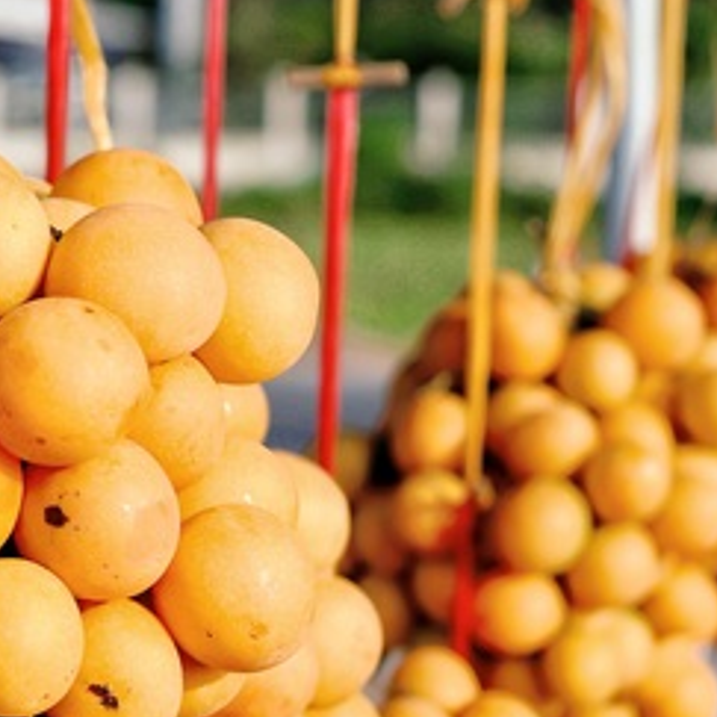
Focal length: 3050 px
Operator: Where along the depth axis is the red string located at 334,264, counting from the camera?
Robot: 753 mm
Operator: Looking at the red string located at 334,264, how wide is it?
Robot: 6 mm
